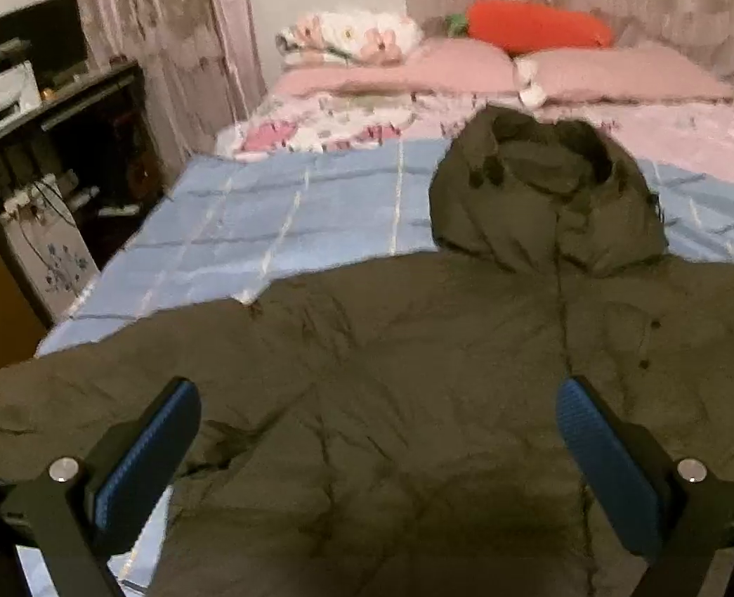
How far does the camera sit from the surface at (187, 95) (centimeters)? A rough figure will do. about 139 centimeters
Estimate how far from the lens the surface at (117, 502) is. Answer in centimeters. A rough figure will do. about 7 centimeters
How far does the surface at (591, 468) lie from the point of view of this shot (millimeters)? about 93 millimeters
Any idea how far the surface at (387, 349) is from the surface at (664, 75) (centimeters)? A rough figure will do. about 117 centimeters
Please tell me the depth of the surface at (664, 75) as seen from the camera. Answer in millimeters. about 889 millimeters
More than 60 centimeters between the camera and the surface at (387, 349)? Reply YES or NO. NO
